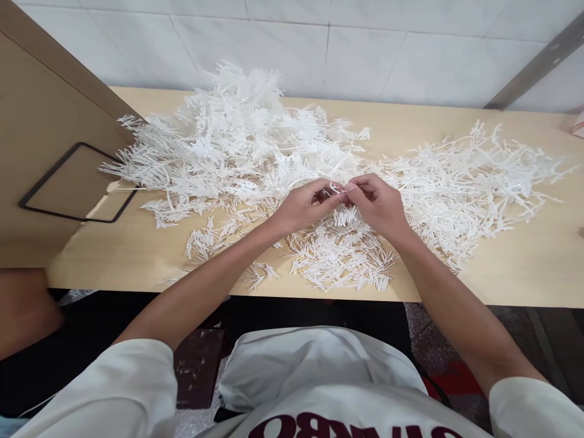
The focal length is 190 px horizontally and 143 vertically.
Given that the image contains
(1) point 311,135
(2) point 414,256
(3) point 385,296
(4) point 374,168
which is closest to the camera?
(2) point 414,256

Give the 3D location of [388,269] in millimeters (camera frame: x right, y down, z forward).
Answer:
(160, 111, 298)

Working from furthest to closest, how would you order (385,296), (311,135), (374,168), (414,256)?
1. (374,168)
2. (311,135)
3. (385,296)
4. (414,256)

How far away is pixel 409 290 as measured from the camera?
284 mm

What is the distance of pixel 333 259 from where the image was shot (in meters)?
0.309

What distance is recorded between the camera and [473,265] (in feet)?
0.954

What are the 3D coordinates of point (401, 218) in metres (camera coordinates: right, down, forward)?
(0.148, -0.002, 0.244)

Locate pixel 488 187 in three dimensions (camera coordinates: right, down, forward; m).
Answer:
(0.358, -0.075, 0.309)

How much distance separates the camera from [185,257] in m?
0.341

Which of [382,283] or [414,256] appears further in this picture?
[382,283]

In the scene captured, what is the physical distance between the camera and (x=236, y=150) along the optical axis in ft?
1.016

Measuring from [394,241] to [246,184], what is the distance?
272 millimetres

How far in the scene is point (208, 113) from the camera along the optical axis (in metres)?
0.304

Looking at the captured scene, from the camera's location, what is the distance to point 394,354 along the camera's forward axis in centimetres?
35.7

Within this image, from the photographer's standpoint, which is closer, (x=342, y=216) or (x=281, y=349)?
(x=342, y=216)

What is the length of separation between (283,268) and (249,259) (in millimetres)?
64

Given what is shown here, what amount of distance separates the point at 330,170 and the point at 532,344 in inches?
65.02

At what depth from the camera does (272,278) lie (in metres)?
0.311

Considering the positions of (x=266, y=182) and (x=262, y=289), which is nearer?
(x=262, y=289)

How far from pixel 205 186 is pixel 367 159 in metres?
0.321

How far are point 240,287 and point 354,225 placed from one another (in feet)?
0.720

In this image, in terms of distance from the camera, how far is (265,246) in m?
0.279

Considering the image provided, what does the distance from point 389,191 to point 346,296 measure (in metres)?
0.216
